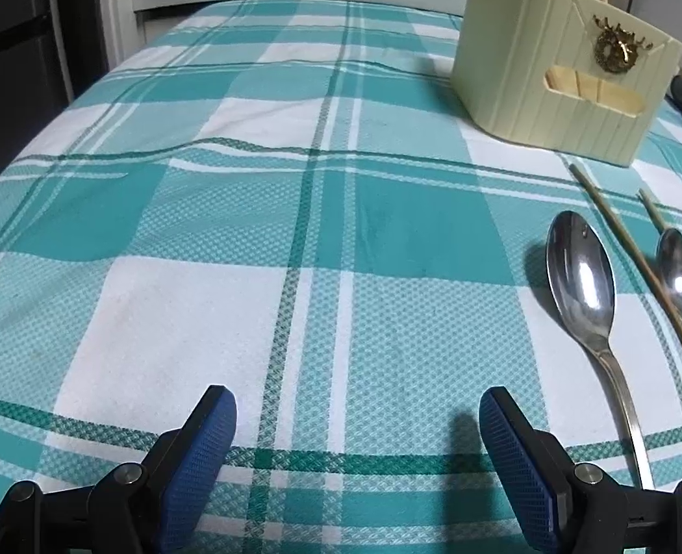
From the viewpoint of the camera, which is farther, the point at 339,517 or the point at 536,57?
the point at 536,57

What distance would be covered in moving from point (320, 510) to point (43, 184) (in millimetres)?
242

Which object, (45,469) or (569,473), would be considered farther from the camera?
(45,469)

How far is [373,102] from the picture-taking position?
0.925ft

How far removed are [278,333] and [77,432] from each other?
8.2cm

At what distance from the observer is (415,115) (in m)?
0.272

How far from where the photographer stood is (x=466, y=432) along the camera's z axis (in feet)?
0.394

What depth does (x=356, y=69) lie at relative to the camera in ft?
1.085

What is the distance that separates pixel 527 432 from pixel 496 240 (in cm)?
11.9

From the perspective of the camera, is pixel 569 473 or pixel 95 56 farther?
pixel 95 56

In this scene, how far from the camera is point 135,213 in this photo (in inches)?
7.13

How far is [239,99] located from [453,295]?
0.219 m

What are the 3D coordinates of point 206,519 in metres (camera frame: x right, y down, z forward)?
(-0.039, 0.069, 0.095)

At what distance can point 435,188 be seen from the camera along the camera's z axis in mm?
211

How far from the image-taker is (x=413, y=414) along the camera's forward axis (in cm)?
12.4

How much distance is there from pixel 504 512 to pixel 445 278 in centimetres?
9.7

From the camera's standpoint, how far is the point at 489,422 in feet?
0.344

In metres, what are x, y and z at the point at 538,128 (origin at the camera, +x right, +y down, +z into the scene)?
(0.141, -0.109, 0.251)

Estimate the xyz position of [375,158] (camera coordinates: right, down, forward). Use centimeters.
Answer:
(1.9, -6.9, 22.5)

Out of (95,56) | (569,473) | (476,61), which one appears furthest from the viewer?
(95,56)

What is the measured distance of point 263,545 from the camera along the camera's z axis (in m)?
0.092

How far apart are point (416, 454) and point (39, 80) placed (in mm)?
931

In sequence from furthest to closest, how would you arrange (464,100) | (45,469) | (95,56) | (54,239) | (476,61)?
(95,56)
(464,100)
(476,61)
(54,239)
(45,469)
